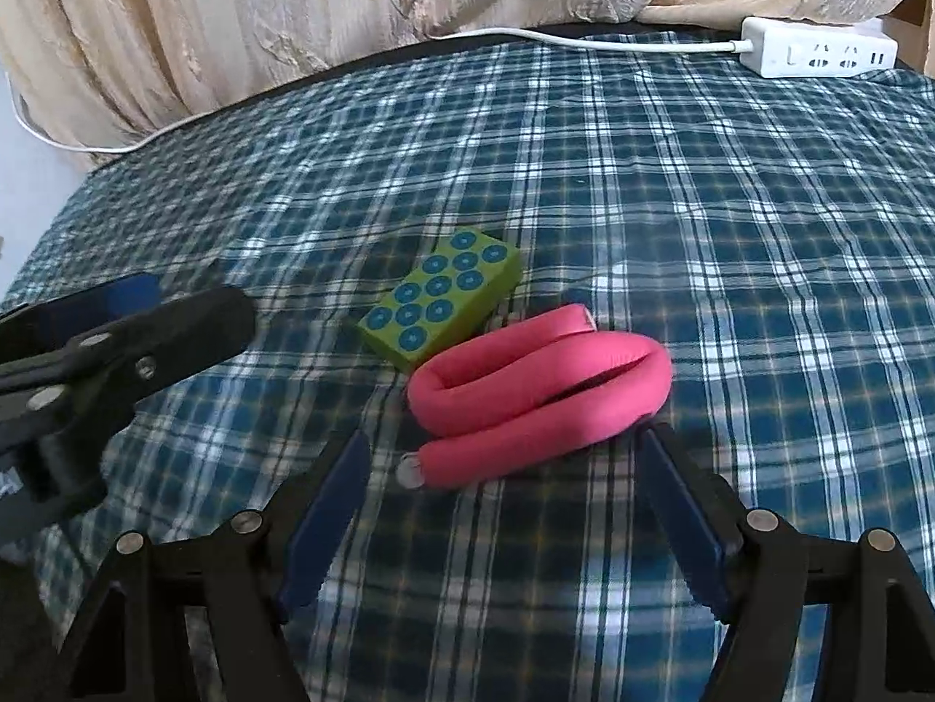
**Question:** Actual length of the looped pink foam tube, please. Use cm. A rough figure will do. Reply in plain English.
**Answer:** My estimate is 7 centimeters.

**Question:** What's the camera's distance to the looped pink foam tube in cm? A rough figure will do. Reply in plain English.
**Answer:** Close to 13 centimeters.

